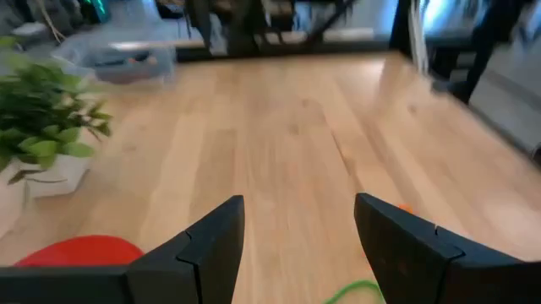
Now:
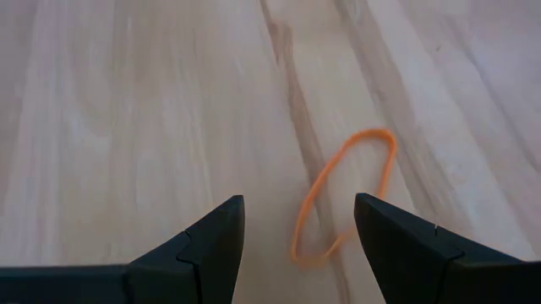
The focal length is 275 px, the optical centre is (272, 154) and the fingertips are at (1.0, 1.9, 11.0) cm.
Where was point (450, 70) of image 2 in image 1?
[441, 184]
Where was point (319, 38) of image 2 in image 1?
[369, 166]
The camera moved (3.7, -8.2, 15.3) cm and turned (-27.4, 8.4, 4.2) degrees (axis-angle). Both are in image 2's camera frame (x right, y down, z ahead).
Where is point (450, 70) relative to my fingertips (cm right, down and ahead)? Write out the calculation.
Same point in image 1: (441, 184)
Lens distortion: small
Corrected for the turn = (441, 184) rotated by (27.4, -8.4, -4.2) degrees = (396, 39)
Parallax in x = 396 - 450 = -54 px
Pixels from centre = 396 - 272 = 124 px
Depth = (focal length * move right - pixels from centre * move ahead) / parallax = (275 * 3.7 - 124 * 15.3) / (-54) = (1017.5 - 1897.2) / (-54) = -879.7 / (-54) = 16.3 cm
Right of the camera: about 10.7 cm
Down from the camera: about -5.1 cm
From the fingertips = (right, down, depth) - fingertips = (10.7, -5.1, 16.3) - (1.0, 1.9, 11.0) = (9.7, -7.0, 5.3) cm
If I closed now, would that point be between the fingertips? no
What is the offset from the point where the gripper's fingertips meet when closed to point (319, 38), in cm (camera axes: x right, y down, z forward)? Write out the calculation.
Same point in image 1: (369, 166)
Lens distortion: small, but the parallax is too slight for a reliable depth
Depth by eye: about 17.2 cm
Right of the camera: about 2.9 cm
Down from the camera: about -7.4 cm
From the fingertips = (right, down, depth) - fingertips = (2.9, -7.4, 17.2) - (1.0, 1.9, 11.0) = (1.9, -9.3, 6.2) cm
If I closed now, would that point be between the fingertips? no
